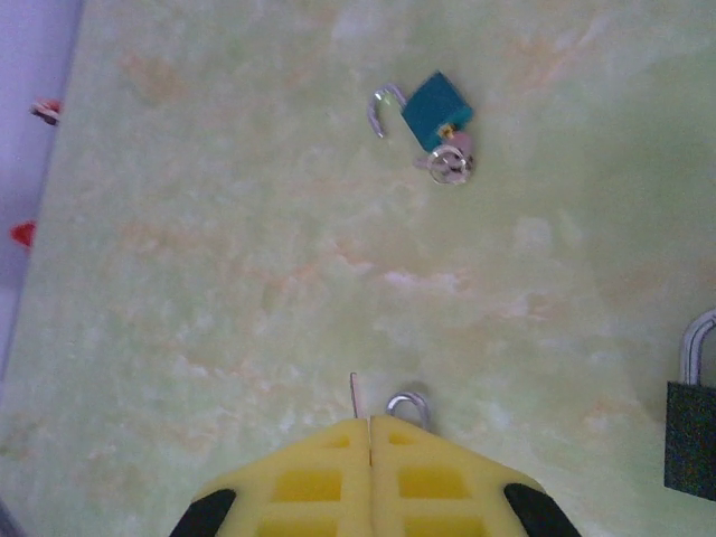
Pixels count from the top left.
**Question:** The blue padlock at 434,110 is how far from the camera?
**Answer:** It's roughly 18.1 centimetres from the lens.

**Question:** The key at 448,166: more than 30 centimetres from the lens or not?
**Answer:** no

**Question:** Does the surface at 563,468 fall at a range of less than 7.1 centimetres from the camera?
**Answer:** no

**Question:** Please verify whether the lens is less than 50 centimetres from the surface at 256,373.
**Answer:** yes

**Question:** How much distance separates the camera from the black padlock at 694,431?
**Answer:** Roughly 11.3 centimetres from the viewpoint.

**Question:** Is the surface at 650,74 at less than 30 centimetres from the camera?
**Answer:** yes

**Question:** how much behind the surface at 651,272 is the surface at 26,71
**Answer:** Close to 45.0 centimetres.

